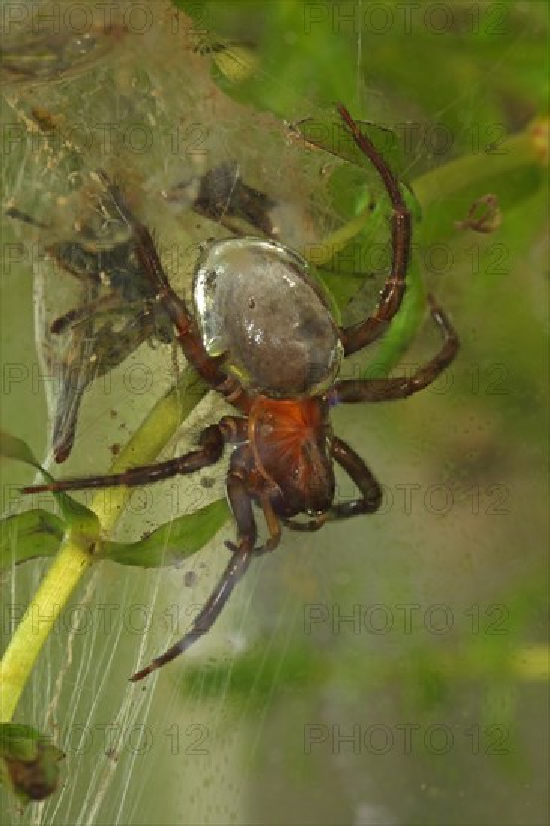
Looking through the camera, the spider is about 0.067 meters away.
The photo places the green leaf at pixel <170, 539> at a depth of 0.061 meters.
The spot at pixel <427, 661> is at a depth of 0.077 meters.
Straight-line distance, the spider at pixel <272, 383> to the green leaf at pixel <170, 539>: 0.010 meters.
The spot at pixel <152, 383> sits 0.065 meters from the camera.
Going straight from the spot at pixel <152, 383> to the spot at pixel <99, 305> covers 0.004 meters.
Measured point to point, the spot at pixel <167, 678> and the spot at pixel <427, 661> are 0.015 meters apart.
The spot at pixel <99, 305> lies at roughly 0.065 meters from the camera.
